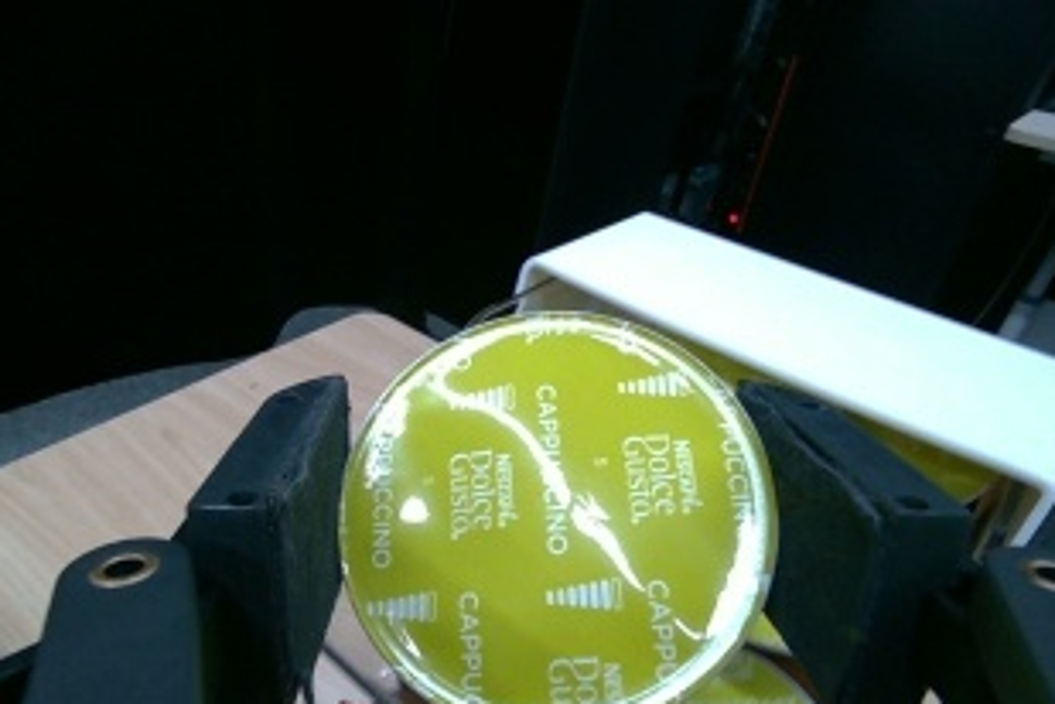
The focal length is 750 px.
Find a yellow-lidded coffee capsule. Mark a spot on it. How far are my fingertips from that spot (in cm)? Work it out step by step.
Where the fingertips would meet: pixel (535, 453), depth ≈ 11.2 cm
Yellow-lidded coffee capsule: pixel (561, 497), depth ≈ 7.7 cm
Forward = object depth - fingertip depth = 7.7 - 11.2 = -3.5 cm
Right of the fingertips ≈ 0.0 cm
Down from the fingertips ≈ 0.3 cm
Straight-line distance = √(forward² + right² + down²) = √((-3.5)² + 0.0² + 0.3²) = 3.5 cm
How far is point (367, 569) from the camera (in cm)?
7.9
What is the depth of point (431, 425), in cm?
8.1
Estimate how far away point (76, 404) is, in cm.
138.6
